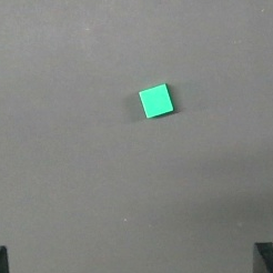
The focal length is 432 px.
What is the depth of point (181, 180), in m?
0.588
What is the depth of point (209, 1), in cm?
56.4
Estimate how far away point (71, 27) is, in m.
0.572
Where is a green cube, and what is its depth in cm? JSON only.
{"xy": [154, 99], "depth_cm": 55.2}
